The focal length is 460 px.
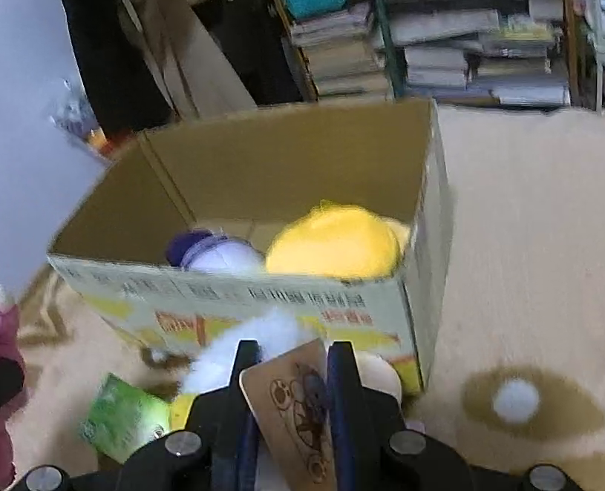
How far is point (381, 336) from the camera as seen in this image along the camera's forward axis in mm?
214

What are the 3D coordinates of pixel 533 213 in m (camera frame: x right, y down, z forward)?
(0.179, -0.024, 0.323)

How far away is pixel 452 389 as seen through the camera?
253 millimetres

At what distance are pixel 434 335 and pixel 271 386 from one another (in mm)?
190

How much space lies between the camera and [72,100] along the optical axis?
107.4 centimetres

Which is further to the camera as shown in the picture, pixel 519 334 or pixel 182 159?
pixel 182 159

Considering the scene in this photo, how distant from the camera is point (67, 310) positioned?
0.439 metres

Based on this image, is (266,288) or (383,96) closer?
(266,288)

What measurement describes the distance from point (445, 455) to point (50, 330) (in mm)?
460

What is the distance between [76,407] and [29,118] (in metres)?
1.039

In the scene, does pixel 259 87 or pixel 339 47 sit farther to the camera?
pixel 259 87

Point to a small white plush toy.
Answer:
(271, 326)

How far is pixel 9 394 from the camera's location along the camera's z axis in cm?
16.8

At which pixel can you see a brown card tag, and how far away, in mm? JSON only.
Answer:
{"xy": [296, 429], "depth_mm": 99}

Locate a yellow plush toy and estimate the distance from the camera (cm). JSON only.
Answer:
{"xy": [337, 244], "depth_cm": 29.3}

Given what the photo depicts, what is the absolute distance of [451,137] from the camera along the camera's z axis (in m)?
0.423

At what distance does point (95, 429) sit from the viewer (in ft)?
0.881

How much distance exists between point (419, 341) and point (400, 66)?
3.126 feet

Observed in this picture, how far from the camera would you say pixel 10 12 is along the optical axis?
938 millimetres

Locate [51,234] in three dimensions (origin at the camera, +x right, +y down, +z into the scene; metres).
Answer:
(-0.729, -0.031, 1.192)
